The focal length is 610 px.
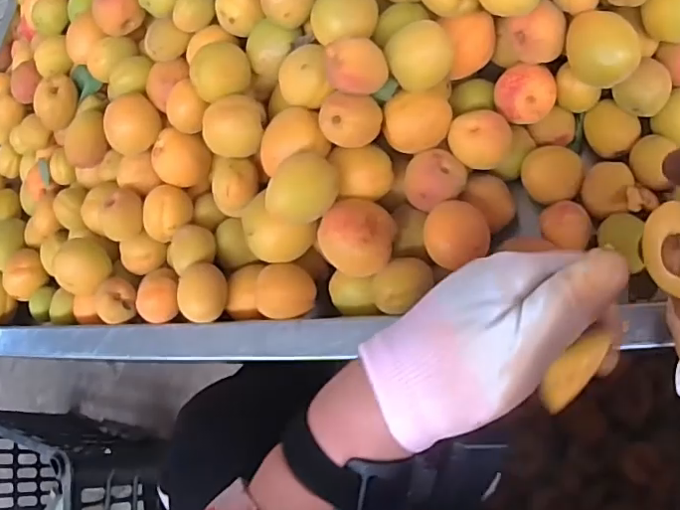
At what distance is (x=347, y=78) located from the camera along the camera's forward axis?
34.2cm

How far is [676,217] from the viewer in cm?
22.8

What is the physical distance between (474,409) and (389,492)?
0.06 m

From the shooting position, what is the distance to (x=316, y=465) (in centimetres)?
25.9

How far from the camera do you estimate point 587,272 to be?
0.772 ft

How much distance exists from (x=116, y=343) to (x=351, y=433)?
0.27m

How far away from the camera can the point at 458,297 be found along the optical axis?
25.6 centimetres

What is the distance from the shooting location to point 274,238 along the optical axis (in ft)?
1.27

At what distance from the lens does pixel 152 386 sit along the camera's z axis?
92.9 cm

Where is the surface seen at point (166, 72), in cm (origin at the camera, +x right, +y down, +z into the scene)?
(-13.7, -13.6, 43.9)

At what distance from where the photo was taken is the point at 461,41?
0.36 metres

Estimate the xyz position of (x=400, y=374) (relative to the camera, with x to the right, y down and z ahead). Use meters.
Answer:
(0.024, 0.048, 0.245)

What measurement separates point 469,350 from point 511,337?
1.8 centimetres

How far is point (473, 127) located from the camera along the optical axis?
1.193 ft

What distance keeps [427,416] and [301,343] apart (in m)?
0.16

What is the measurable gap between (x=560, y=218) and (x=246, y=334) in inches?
8.63

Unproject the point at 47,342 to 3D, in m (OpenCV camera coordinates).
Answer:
(-0.258, 0.069, 0.483)
